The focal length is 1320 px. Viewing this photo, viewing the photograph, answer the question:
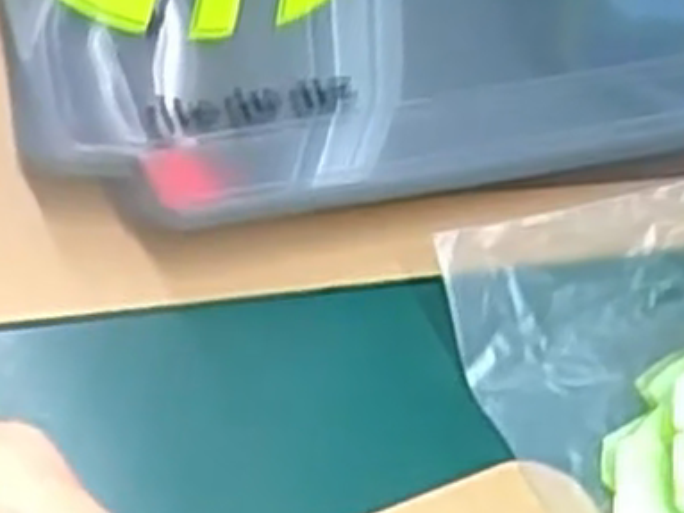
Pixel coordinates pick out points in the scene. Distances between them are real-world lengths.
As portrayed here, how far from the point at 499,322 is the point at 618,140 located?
6.6 cm

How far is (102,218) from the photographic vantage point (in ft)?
1.125

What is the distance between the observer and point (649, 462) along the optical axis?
0.982ft

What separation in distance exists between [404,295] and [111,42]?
10.9 cm

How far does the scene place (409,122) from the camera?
1.154 feet

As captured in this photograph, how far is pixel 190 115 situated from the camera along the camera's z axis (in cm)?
34.6

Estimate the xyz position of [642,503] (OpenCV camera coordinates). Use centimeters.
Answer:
(6.6, 5.4, 29.4)

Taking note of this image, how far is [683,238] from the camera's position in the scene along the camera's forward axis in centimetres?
34.9

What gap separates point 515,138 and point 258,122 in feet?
0.226

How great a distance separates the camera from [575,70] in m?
0.371

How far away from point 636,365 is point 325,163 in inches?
3.68

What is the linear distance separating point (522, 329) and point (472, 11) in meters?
0.106

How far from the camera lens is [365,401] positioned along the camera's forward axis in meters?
0.338

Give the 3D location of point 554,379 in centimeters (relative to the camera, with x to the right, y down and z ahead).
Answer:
(5.2, 3.0, 32.7)

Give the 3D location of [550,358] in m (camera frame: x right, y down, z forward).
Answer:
(0.052, 0.025, 0.331)

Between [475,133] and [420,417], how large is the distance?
7.7cm

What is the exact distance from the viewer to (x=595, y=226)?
339mm

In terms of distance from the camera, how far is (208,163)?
1.114 feet
